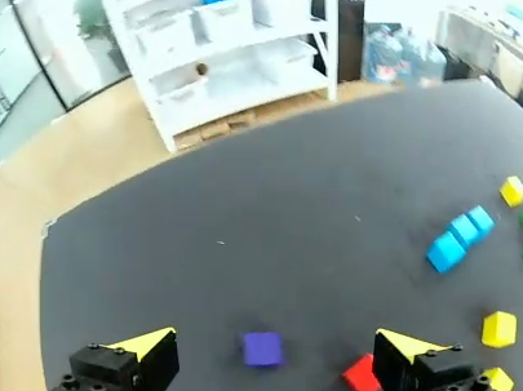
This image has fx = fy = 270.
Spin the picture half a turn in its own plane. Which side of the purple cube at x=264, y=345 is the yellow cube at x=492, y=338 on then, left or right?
left

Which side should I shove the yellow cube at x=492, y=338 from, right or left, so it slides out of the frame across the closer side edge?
left

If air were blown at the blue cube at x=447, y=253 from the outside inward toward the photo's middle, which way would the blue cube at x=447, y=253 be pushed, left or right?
left

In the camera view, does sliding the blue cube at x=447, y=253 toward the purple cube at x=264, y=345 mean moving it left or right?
left

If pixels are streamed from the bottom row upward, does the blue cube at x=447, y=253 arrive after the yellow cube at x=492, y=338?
yes

